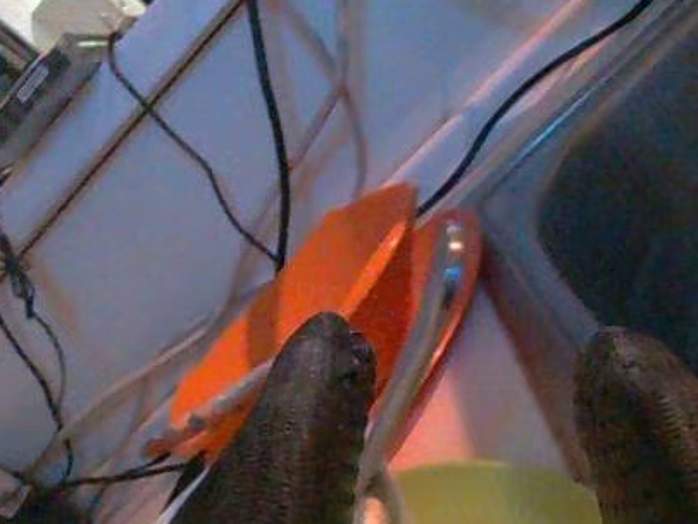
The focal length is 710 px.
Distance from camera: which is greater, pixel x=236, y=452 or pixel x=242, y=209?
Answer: Pixel x=242, y=209.
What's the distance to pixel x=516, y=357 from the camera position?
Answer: 27.6 cm.
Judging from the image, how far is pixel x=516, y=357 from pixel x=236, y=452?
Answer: 22.0 cm.
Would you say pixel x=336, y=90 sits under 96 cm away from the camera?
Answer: Yes.
